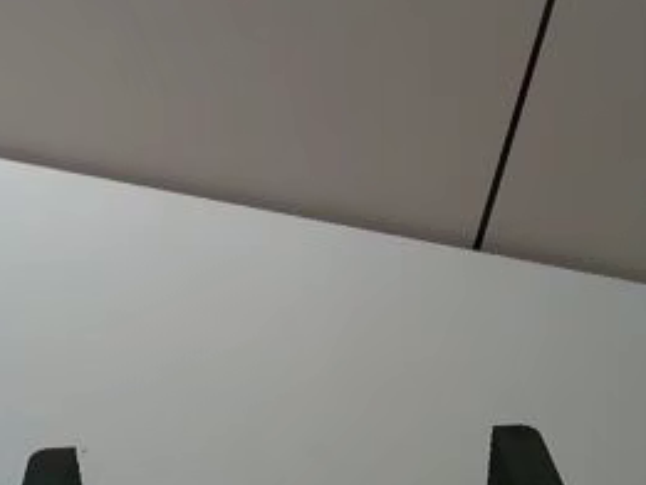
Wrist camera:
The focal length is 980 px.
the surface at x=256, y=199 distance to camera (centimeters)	57.3
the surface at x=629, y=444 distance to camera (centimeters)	44.5
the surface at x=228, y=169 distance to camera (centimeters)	56.3
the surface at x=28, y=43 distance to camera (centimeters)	53.1
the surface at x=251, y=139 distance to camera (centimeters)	55.3
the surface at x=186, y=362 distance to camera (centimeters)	43.4
